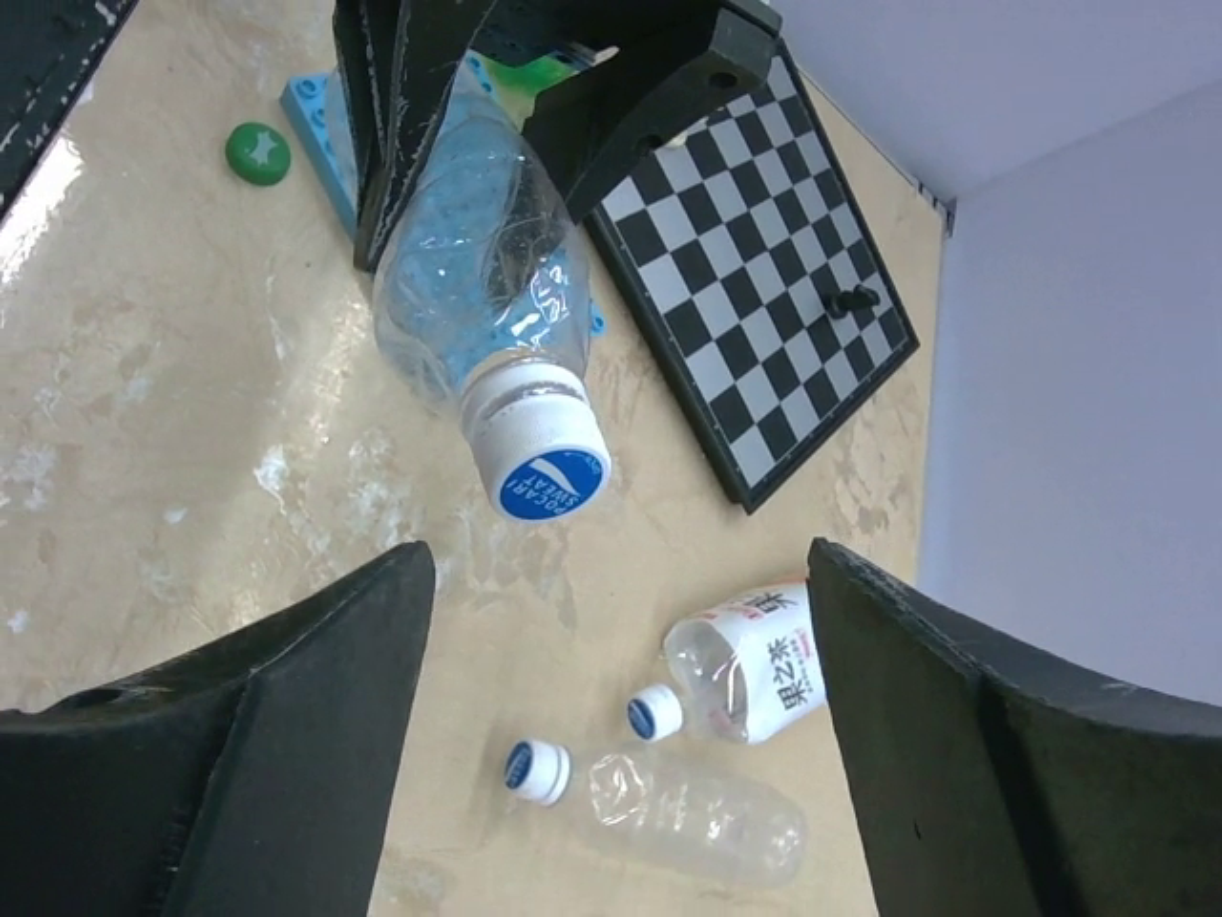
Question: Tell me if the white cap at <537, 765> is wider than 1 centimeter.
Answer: Yes

